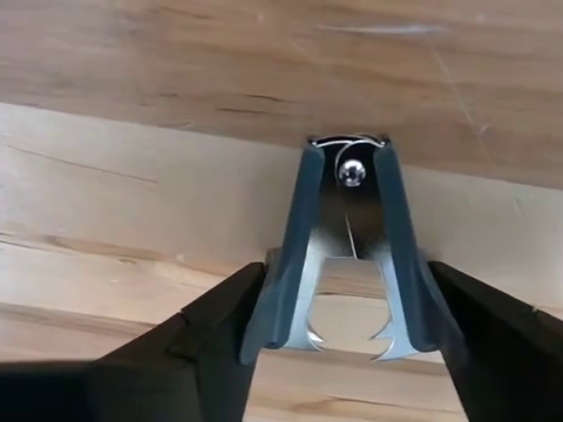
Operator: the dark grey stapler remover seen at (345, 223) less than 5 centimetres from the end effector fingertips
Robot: yes
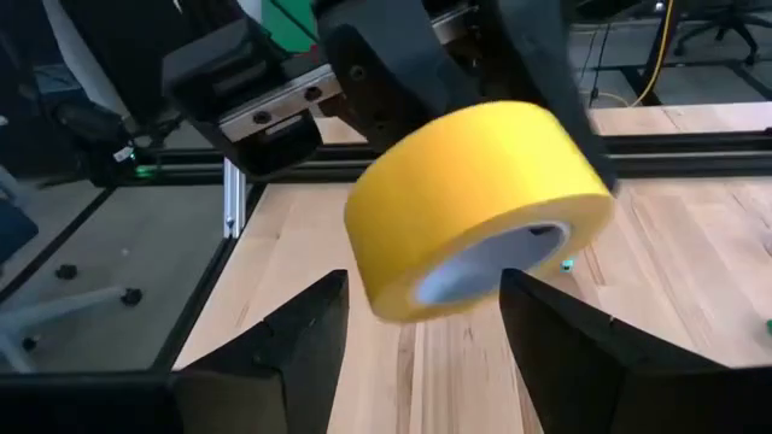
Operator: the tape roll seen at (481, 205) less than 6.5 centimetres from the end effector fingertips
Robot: yes
